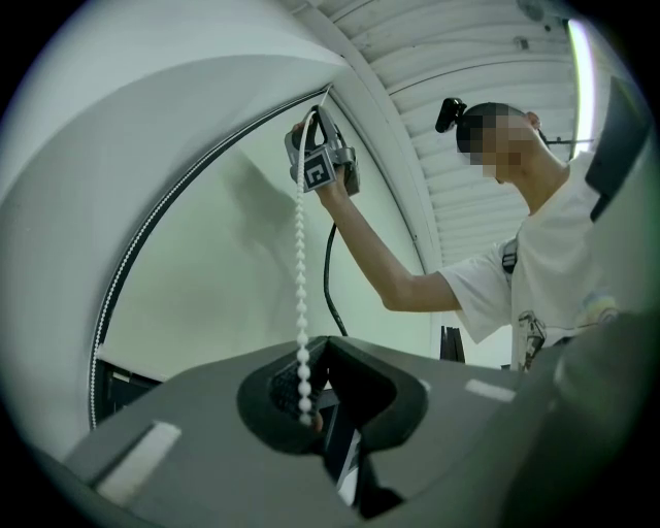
Question: How far is the spot at (429, 158) from where the picture was taken? (in centimetres) Answer in JSON.
Answer: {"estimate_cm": 111.5}

Question: For this image, is the spot at (354, 177) less than 14 cm away from the camera? Answer in JSON.
Answer: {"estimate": false}

Question: Report the depth value at the spot at (243, 249). (in centimetres) Answer in JSON.
Answer: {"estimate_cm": 27.7}

